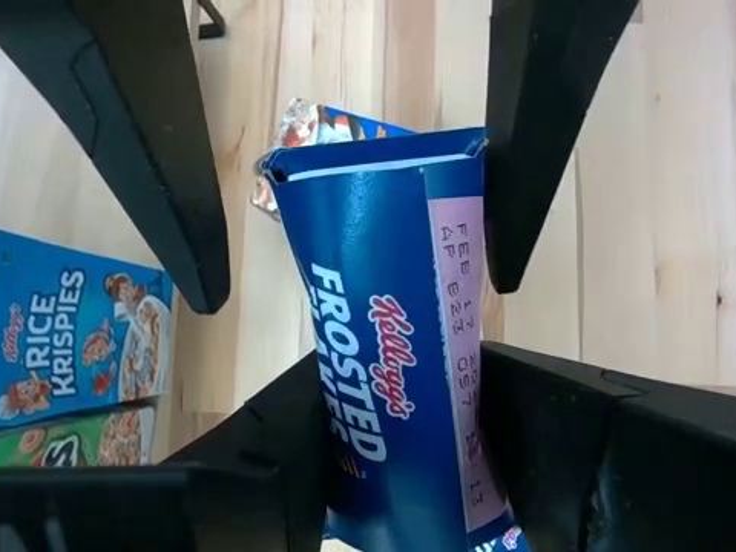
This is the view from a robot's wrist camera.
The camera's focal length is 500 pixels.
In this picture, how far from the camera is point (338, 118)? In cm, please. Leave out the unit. 29.9
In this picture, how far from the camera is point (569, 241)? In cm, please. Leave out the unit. 30.8
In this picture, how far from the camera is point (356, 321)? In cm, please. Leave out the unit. 7.6
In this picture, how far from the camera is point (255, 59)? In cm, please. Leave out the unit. 36.8
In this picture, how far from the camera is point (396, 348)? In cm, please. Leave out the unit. 7.6
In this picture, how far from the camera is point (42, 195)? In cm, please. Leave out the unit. 32.9
